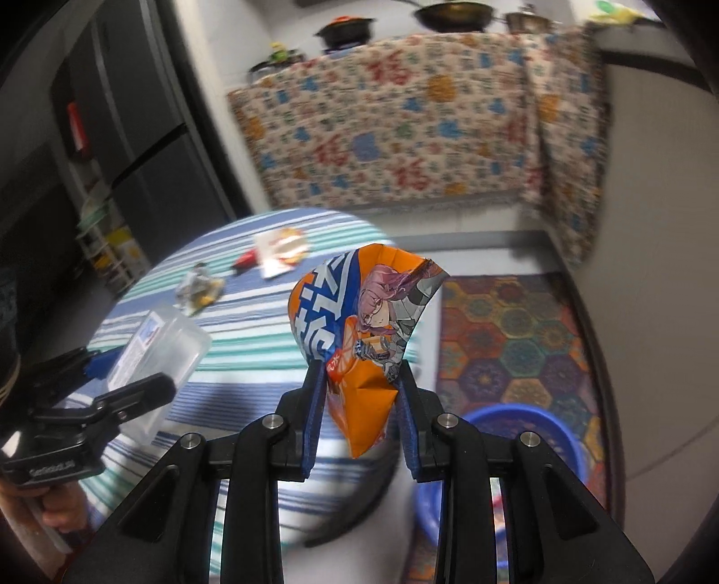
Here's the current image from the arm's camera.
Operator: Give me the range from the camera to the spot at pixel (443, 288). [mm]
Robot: 910 millimeters
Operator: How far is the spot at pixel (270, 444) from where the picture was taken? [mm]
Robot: 66 millimeters
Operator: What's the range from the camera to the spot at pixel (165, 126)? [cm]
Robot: 73.3 centimeters
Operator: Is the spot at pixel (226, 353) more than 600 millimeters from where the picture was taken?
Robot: No
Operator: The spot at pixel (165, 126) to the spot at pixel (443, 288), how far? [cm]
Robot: 123.5 centimeters
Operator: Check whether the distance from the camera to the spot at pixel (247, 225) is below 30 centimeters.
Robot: No
